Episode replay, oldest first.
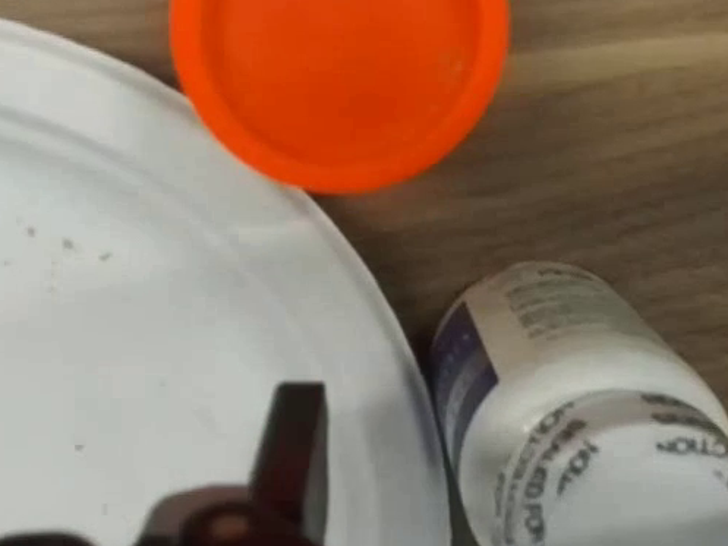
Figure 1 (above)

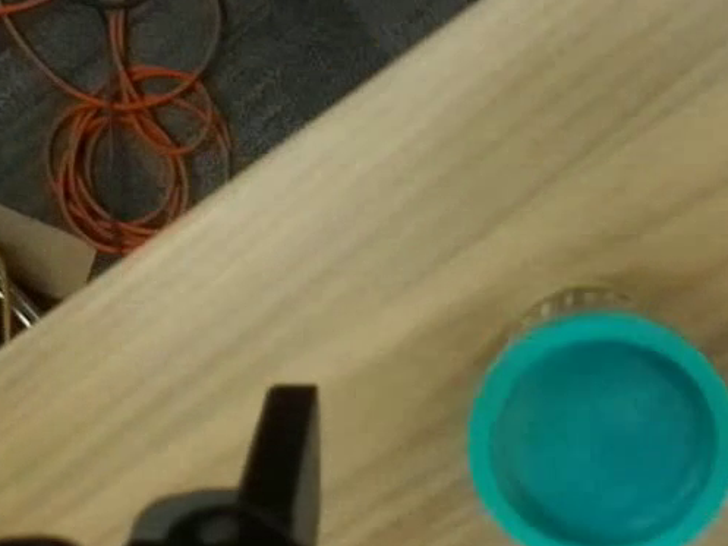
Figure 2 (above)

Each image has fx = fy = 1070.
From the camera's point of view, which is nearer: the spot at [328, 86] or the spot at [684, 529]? spot at [684, 529]
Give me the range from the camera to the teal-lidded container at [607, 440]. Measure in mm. 206
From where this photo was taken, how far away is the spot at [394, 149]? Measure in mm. 248
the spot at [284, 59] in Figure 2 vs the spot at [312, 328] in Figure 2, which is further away spot at [284, 59] in Figure 2
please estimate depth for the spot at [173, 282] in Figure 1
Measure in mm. 221
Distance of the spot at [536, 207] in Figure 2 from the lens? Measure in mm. 247
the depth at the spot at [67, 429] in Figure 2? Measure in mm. 277
